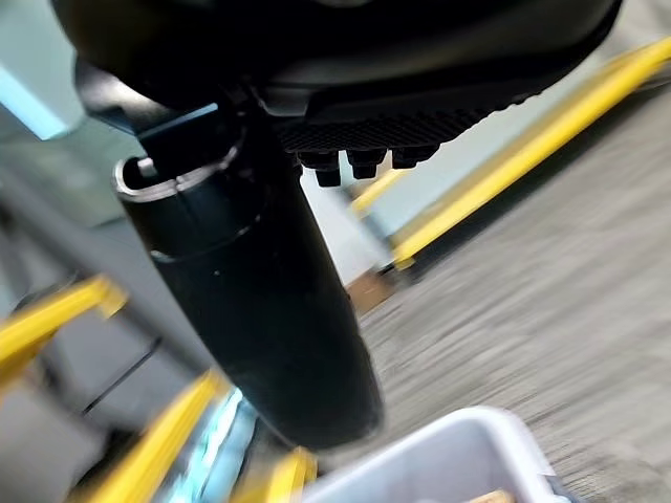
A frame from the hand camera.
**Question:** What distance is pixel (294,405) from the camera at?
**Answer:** Maybe 0.074 metres.

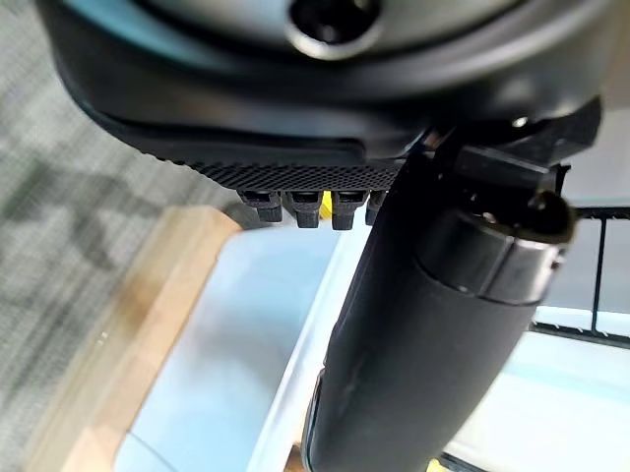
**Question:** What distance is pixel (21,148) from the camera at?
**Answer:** Maybe 0.471 metres.

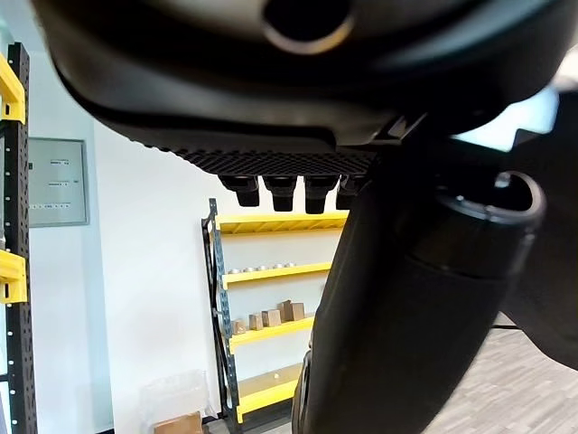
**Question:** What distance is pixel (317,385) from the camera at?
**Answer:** Maybe 0.077 metres.

